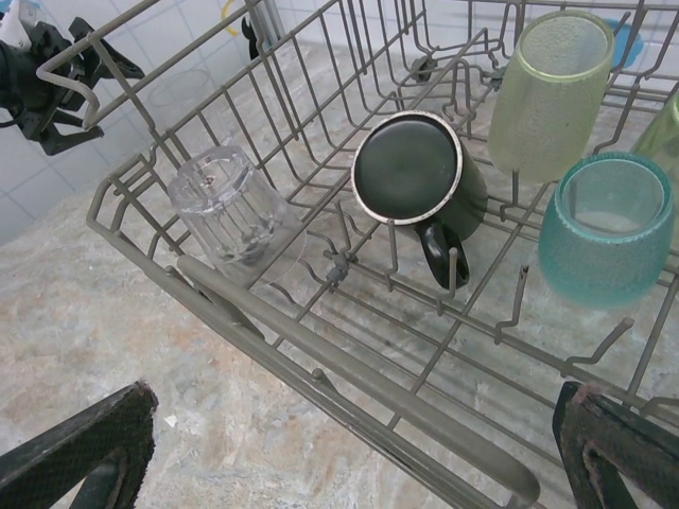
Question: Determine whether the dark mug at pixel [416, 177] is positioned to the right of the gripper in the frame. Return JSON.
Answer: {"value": true}

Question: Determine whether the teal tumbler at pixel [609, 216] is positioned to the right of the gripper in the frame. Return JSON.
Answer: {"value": true}

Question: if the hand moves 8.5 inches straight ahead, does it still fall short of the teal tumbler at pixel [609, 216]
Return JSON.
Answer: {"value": false}

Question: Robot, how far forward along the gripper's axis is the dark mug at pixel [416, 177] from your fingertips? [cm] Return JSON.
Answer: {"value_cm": 20.4}

